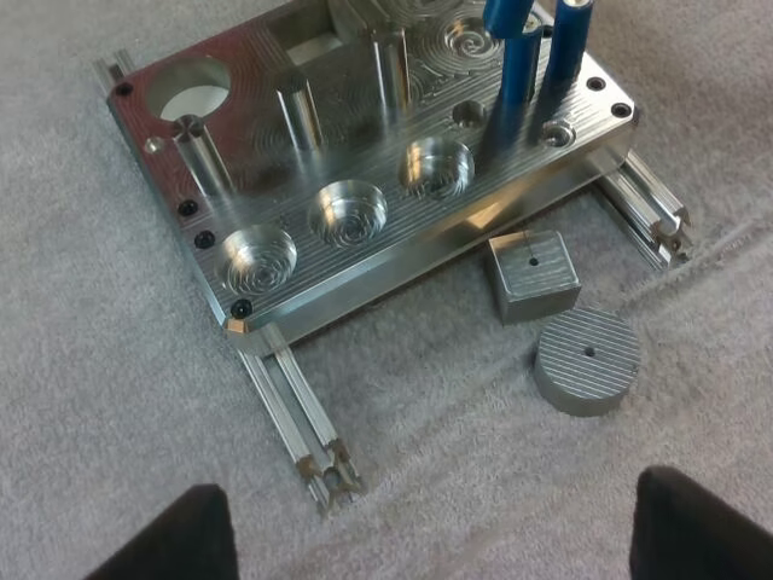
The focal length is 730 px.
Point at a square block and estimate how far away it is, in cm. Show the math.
Position in the image: (532, 274)
Edges: (523, 233), (544, 317)
Span in the image = sqrt((544 - 523)**2 + (317 - 233)**2) = 87 px
True span ~ 4.7 cm
Depth = focal length * true span / span in the image = 730 * 4.7 / 87 = 39.4 cm
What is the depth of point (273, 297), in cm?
35.7
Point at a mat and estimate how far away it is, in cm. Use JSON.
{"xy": [109, 398], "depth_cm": 40.1}
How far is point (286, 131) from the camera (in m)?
0.400
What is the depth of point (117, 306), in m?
0.425
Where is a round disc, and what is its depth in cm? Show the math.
Position in the image: (586, 361)
Edges: (586, 308), (586, 416)
Span in the image = 416 - 308 = 108 px
True span ~ 5.4 cm
Depth = focal length * true span / span in the image = 730 * 5.4 / 108 = 36.5 cm
